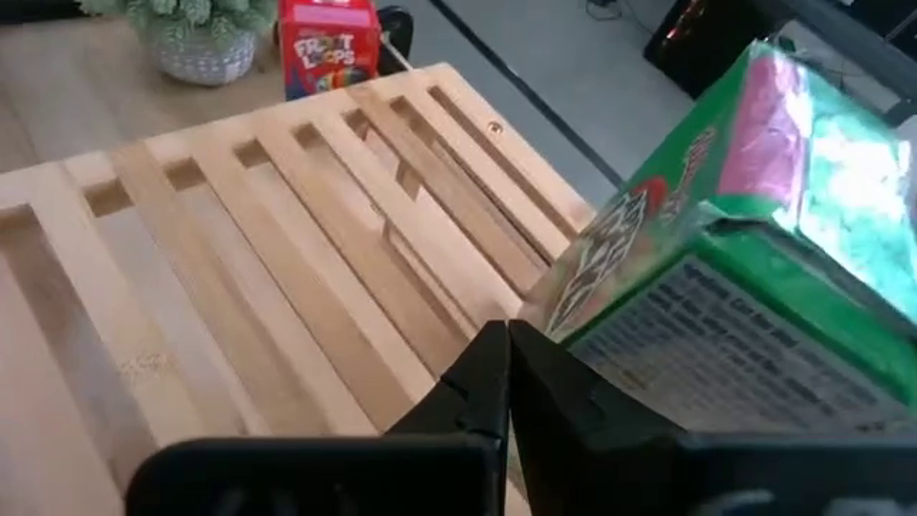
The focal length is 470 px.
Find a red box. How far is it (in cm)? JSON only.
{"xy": [330, 27], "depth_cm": 33.7}
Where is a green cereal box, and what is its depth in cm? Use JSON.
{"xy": [727, 294], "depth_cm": 8.0}
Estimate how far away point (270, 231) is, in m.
0.181
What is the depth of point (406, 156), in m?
0.223
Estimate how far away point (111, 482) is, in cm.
12.6
